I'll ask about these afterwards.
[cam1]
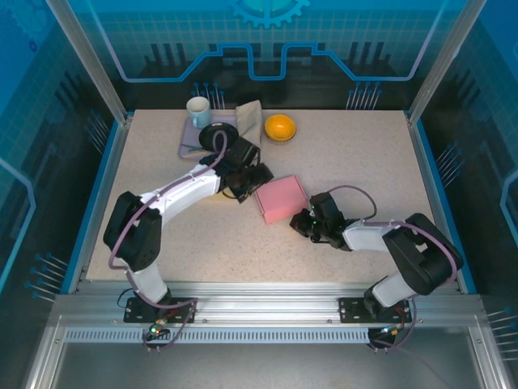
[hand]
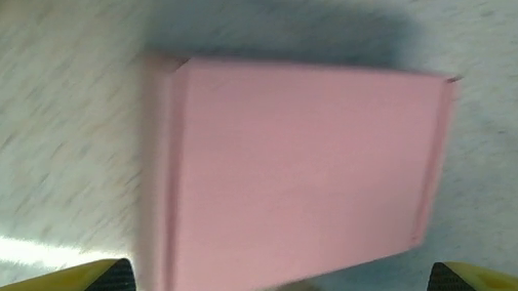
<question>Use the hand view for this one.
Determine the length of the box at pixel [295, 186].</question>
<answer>about 16.0 cm</answer>
